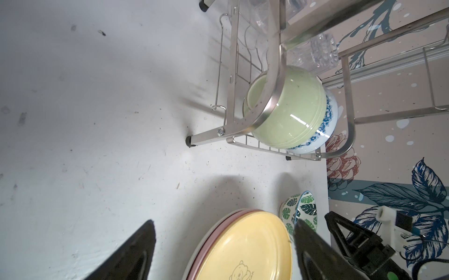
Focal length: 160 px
Q1. With respect to the gripper's fingertips, which is farther: the pale green bowl located at x=293, y=121 or the leaf-print bowl located at x=297, y=203?
(1) the pale green bowl
(2) the leaf-print bowl
A1. (2) the leaf-print bowl

Q2. Gripper stays still; the yellow plate located at x=250, y=252 moves. Left or right in the image to align?
(1) left
(2) right
A2. (1) left

Q3. Would you say the blue-white patterned bowl located at x=325, y=131 is to the right of my fingertips?
(1) No
(2) Yes
A3. (2) Yes

Q4. In image coordinates, must the yellow plate located at x=250, y=252 move up or down to reach the blue-white patterned bowl located at x=325, y=131?
(1) up
(2) down
A4. (1) up

Q5. The leaf-print bowl located at x=297, y=203 doesn't move, so does the blue-white patterned bowl located at x=325, y=131 have to travel farther from the camera or closer to the camera to get to it?
(1) farther
(2) closer
A5. (1) farther

